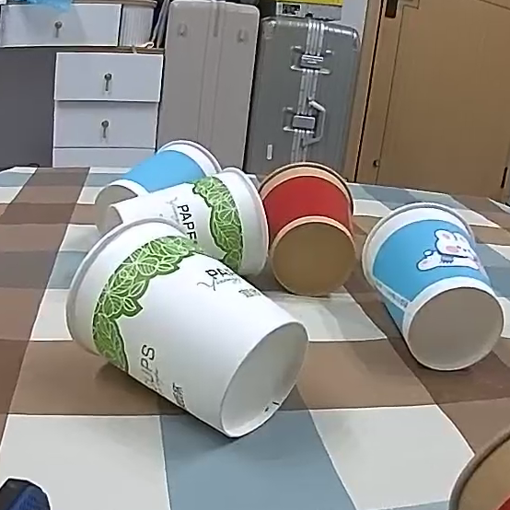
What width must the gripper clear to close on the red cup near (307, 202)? 5 centimeters
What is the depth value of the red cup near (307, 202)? 40 centimeters
